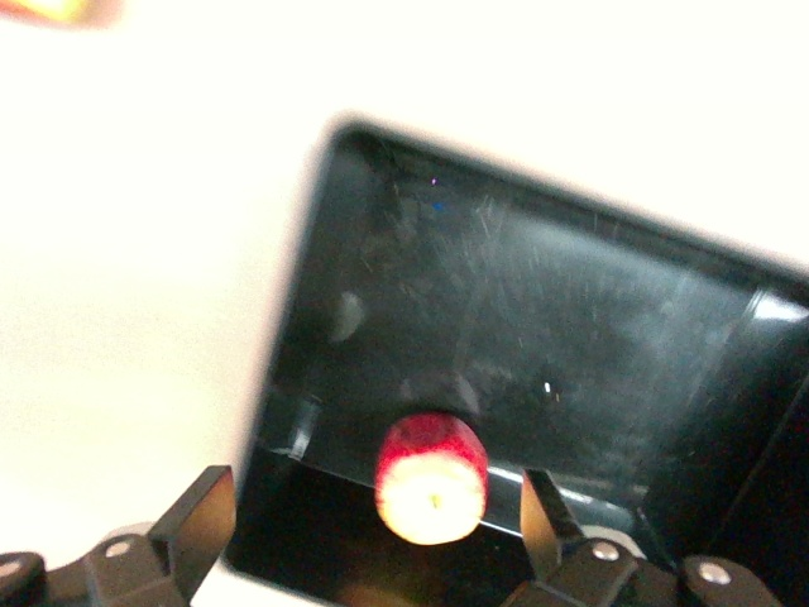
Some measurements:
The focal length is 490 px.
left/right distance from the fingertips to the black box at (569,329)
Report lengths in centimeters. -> Right by 11.4 cm
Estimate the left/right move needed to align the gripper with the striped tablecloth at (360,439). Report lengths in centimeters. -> No striped tablecloth in view
